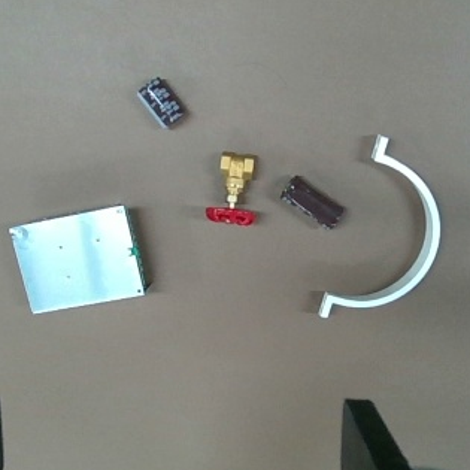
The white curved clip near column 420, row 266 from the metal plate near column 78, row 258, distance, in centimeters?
That's roughly 35.7 centimeters.

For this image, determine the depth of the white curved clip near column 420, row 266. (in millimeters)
That's 595 millimeters.

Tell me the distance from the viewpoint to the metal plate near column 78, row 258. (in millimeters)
It's about 614 millimeters away.

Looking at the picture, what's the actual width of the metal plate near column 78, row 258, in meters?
Around 0.132 meters across.

